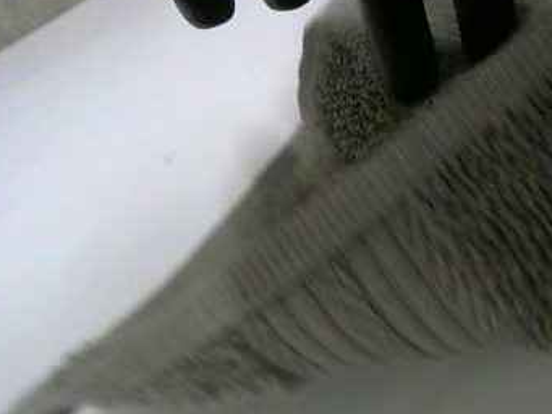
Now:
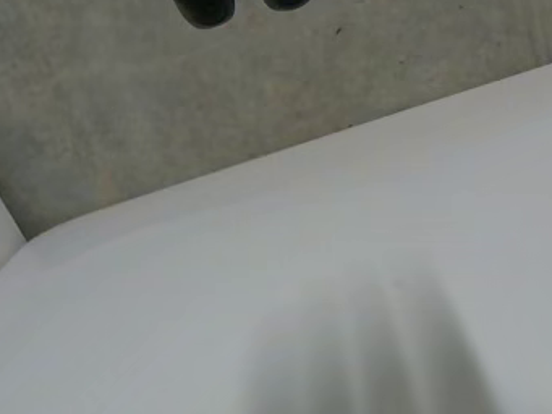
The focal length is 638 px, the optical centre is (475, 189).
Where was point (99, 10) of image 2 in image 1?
out of view
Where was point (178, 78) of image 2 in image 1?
out of view
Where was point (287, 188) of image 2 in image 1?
[34, 78]
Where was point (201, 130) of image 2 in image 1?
out of view
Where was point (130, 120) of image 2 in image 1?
out of view
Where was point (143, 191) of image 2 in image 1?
out of view
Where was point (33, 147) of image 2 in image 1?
out of view
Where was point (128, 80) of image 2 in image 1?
out of view
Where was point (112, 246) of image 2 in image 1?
out of view
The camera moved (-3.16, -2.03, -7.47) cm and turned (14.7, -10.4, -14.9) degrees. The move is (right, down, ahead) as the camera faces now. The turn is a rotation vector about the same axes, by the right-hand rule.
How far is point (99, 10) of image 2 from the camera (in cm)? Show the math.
Same point in image 1: out of view, so can't triangulate
Depth by eye ≈ 57.8 cm
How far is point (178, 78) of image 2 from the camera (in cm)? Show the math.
Same point in image 1: out of view, so can't triangulate
Depth by eye ≈ 61.4 cm
